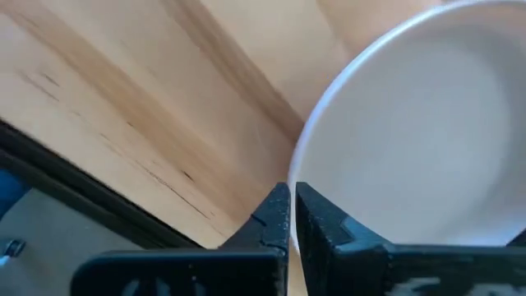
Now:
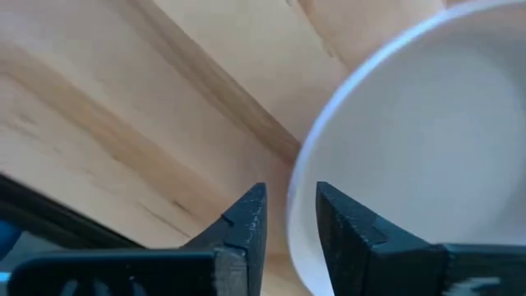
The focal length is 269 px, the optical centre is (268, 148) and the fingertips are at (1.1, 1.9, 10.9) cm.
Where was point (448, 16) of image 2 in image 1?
[445, 6]
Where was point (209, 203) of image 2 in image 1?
[213, 173]
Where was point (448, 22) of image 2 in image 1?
[446, 14]
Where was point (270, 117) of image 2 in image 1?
[277, 93]
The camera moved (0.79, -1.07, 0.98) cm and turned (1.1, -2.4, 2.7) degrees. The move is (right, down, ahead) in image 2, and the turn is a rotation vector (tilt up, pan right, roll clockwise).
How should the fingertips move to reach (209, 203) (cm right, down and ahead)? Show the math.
Same point in image 1: (213, 173)
Lens distortion: small
Without the rotation = (213, 173) rotated by (-1.1, 2.4, -2.7) degrees = (226, 180)
Disparity in y = 180 - 203 = -23 px
Pixels from centre = 180 - 148 = 32 px
Depth = (focal length * move down - pixels from centre * move ahead) / disparity = (269 * (-1.07) - 32 * 0.98) / (-23) = (-287.83 - 31.36) / (-23) = -319.19 / (-23) = 13.9 cm
Right of the camera = (x - centre x) * depth / focal length = (209 - 268) * 13.9 / 269 = -3.0 cm
Down from the camera = (y - centre y) * depth / focal length = (203 - 148) * 13.9 / 269 = 2.8 cm
Offset = (right, down, depth) - fingertips = (-3.0, 2.8, 13.9) - (1.1, 1.9, 10.9) = (-4.1, 0.9, 3.0) cm
Between the fingers? no
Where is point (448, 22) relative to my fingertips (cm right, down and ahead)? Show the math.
Same point in image 1: (446, 14)
Lens distortion: small
Without the rotation = (446, 14) rotated by (-1.1, 2.4, -2.7) degrees = (454, 8)
Disparity in y = 8 - 22 = -14 px
Pixels from centre = 8 - 148 = -140 px
Depth = (focal length * move down - pixels from centre * move ahead) / disparity = (269 * (-1.07) - (-140) * 0.98) / (-14) = (-287.83 - (-137.2)) / (-14) = -150.63 / (-14) = 10.8 cm
Right of the camera = (x - centre x) * depth / focal length = (448 - 268) * 10.8 / 269 = 7.2 cm
Down from the camera = (y - centre y) * depth / focal length = (22 - 148) * 10.8 / 269 = -5.1 cm
Offset = (right, down, depth) - fingertips = (7.2, -5.1, 10.8) - (1.1, 1.9, 10.9) = (6.1, -7.0, -0.1) cm
Between the fingers? no
